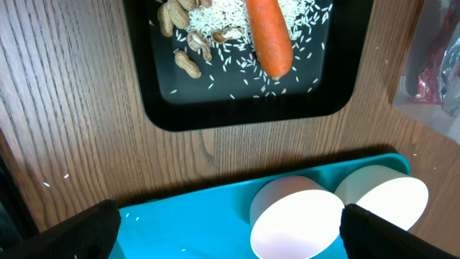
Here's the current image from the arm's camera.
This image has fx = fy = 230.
The TCP must translate sideways to align with the shallow black rectangular tray @ 198,108, by 3.1 cm to the left.
To center on the carrot @ 270,33, the arm must translate right.
To be in line with the big teal serving tray @ 189,226, the fingertips should slide 5.3 cm to the left.
Horizontally, the white bowl @ 390,193 is offset from the gripper to the right.
According to the wrist camera, the big teal serving tray @ 189,226 sits relative to the claw's center line at 17.2 cm down.
In the gripper's forward direction, the gap from the tips to the carrot @ 270,33 measures 13.1 cm.
